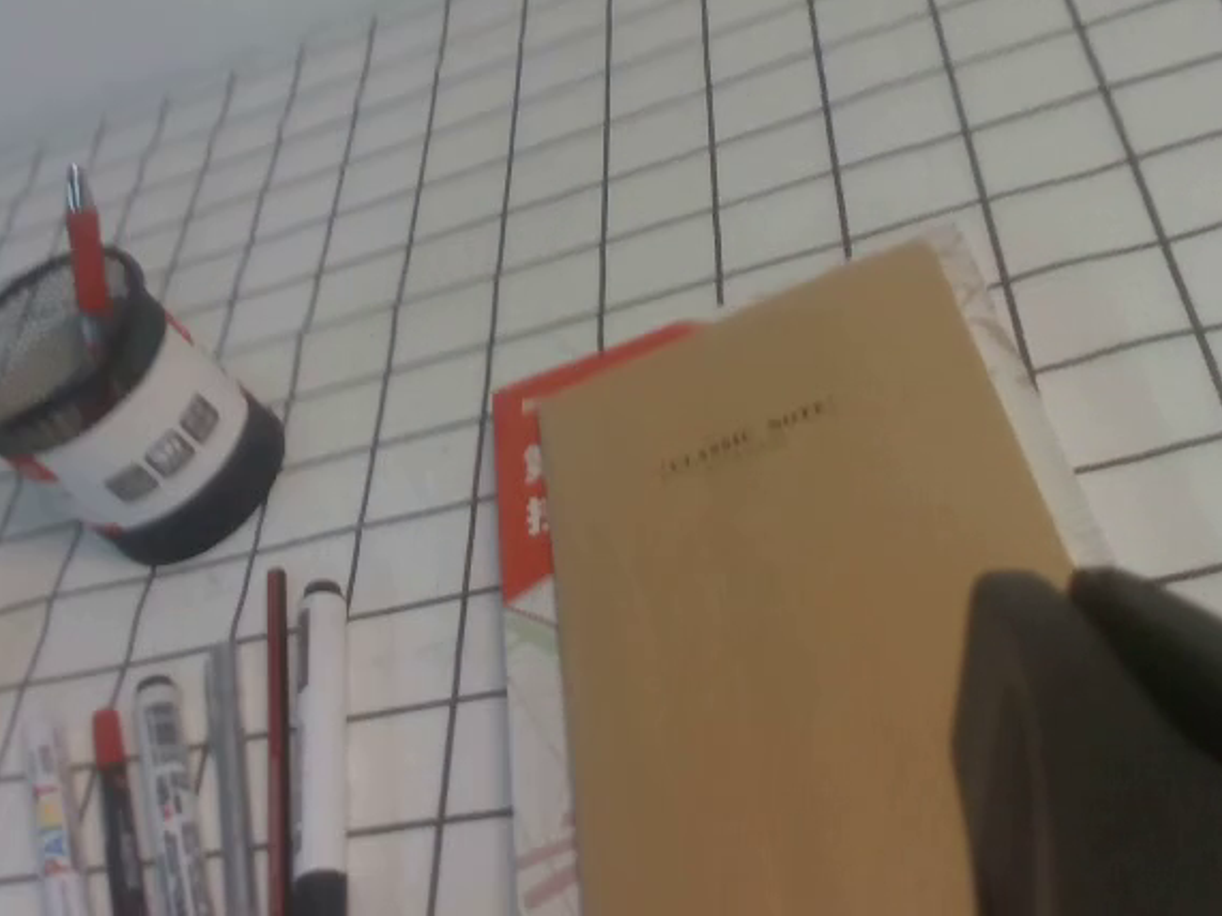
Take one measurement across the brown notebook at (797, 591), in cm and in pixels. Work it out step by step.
Physical span ≈ 14.2 cm
Edges: (559, 613), (1067, 568)
Span in pixels = √((1067 − 559)² + (613 − 568)²) = 510 px
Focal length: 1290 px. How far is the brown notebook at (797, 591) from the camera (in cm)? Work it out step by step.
Distance from the camera = focal length × physical span / span in pixels = 1290 × 14.2 / 510 = 35.9 cm
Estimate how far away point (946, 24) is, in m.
0.513
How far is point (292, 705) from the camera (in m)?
0.442
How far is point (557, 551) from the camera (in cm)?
40.2
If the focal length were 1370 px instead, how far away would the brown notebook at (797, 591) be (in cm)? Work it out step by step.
Distance from the camera = focal length × physical span / span in pixels = 1370 × 14.2 / 510 = 38.1 cm
